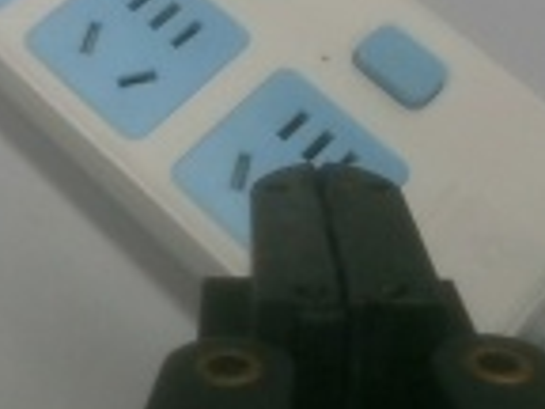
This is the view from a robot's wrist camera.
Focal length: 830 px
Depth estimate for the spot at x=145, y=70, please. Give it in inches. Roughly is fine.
Maybe 6 in.
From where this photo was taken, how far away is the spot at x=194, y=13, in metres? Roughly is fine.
0.17 m or so.
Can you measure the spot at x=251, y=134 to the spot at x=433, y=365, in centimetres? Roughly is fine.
About 9 cm, straight-line.
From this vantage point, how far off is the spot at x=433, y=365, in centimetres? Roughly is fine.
I'd estimate 7 cm.
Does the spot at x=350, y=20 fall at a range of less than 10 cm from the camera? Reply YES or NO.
NO
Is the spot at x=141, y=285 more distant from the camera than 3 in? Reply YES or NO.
YES
